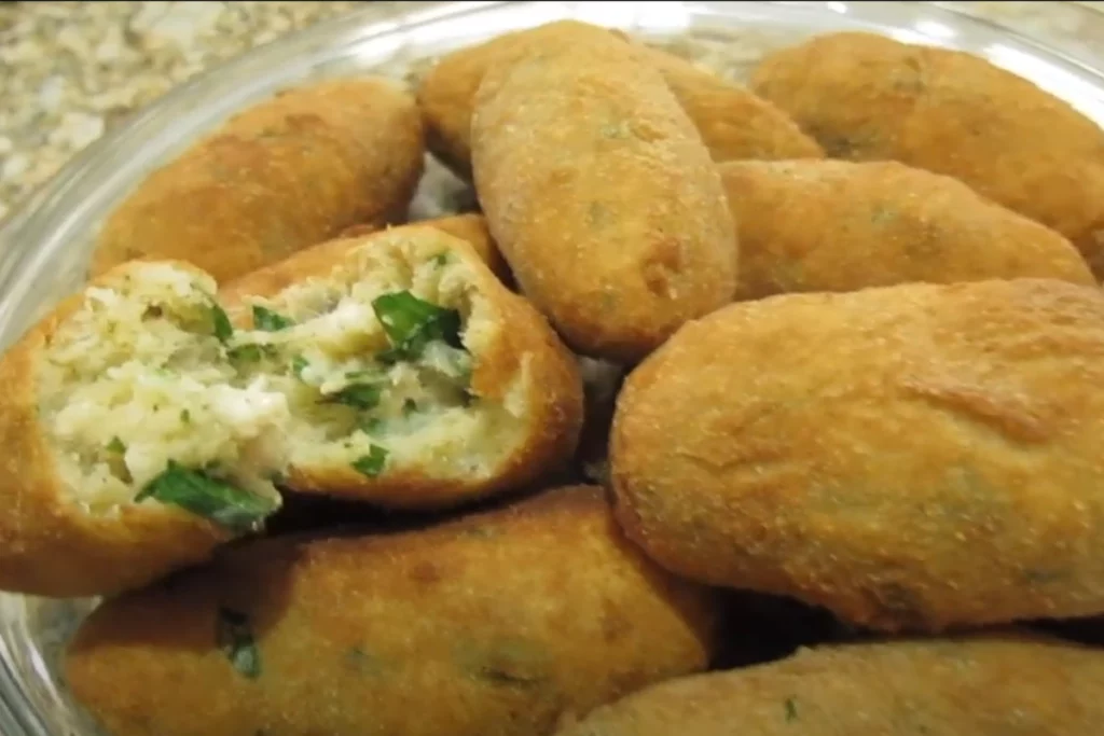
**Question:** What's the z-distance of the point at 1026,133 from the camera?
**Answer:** About 360 mm.

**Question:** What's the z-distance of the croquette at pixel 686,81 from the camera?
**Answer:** About 368 mm.

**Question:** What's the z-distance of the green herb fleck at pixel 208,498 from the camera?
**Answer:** About 286 mm.

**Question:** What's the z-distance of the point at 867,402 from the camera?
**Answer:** About 284 mm.

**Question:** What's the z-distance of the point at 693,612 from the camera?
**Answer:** About 301 mm.

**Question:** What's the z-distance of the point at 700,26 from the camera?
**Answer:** About 432 mm.

